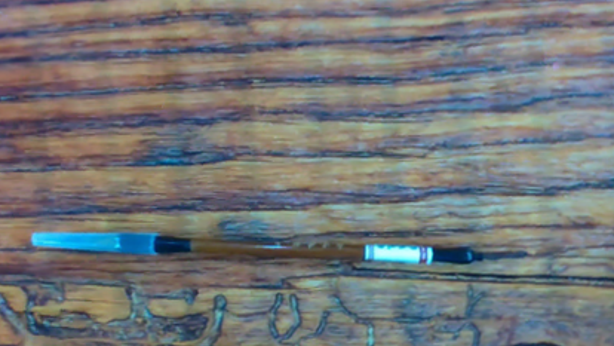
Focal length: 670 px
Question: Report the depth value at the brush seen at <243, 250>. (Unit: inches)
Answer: Roughly 15 inches.

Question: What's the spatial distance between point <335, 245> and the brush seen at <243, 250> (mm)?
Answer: Roughly 52 millimeters.

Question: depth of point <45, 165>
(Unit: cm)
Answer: Roughly 38 centimeters.

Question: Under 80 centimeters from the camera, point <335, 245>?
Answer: Yes.

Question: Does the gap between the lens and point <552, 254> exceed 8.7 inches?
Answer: Yes.

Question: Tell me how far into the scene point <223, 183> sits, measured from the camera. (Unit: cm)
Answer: Roughly 38 centimeters.

